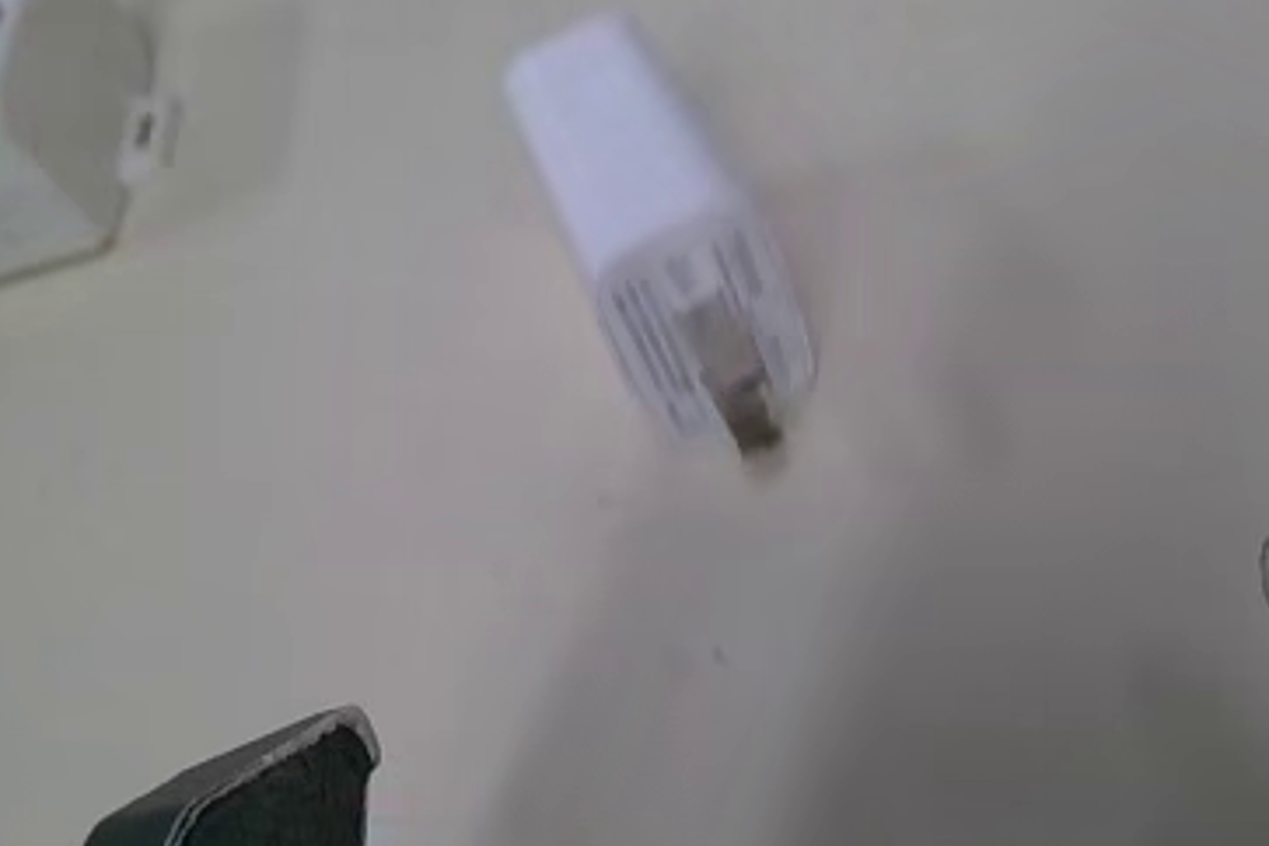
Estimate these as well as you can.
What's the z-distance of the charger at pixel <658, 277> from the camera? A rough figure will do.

6 inches.

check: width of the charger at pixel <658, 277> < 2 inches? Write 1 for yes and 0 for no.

1

